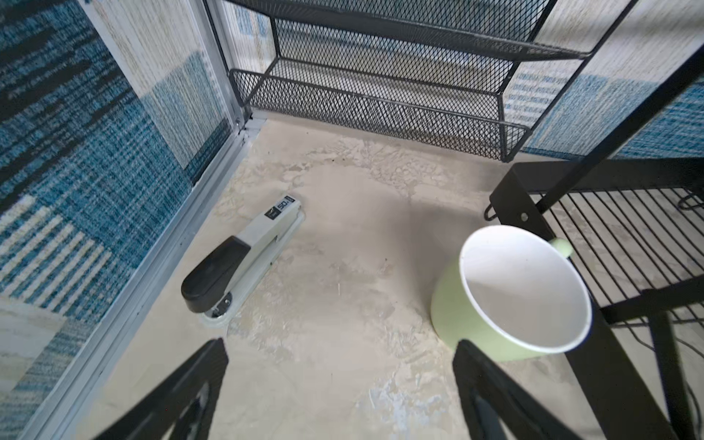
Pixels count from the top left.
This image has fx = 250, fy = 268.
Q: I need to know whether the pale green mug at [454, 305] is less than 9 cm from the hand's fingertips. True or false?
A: False
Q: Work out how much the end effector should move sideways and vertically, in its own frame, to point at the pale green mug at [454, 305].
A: 8.5 cm right / 5.2 cm down
